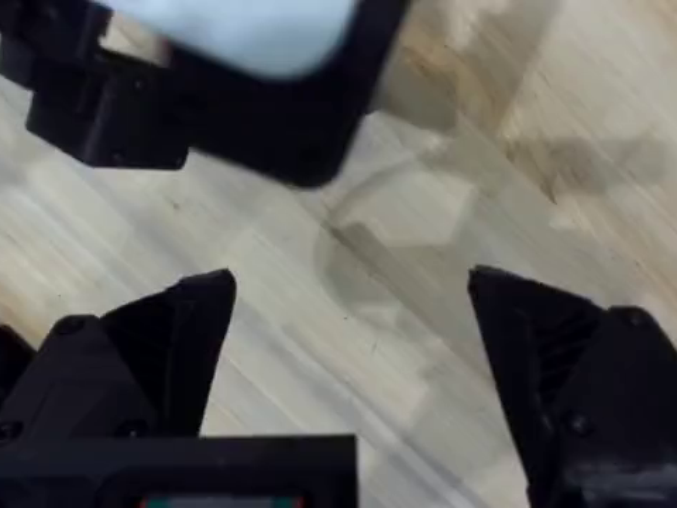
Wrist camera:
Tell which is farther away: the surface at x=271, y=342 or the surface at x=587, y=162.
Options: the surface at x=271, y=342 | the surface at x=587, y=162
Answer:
the surface at x=271, y=342
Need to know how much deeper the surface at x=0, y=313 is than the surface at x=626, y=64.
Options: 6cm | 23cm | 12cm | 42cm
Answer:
12cm
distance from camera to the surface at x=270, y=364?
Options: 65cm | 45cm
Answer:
45cm
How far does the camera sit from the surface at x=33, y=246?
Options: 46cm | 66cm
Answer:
46cm
